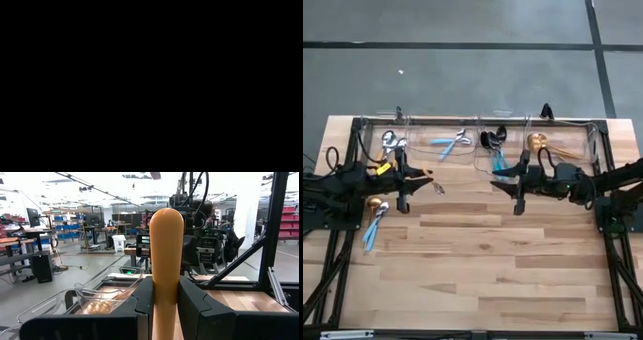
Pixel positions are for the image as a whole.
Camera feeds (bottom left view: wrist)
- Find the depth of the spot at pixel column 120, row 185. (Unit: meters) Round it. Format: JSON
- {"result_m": 5.11}
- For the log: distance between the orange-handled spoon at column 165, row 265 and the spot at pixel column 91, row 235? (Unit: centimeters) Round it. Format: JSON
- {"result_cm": 593}
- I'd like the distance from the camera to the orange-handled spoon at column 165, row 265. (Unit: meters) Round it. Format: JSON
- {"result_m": 0.09}
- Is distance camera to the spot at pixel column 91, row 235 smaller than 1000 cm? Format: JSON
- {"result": true}
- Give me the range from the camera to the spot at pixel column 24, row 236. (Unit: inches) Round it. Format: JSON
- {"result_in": 135}
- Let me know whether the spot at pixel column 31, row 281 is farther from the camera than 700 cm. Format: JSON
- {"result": false}
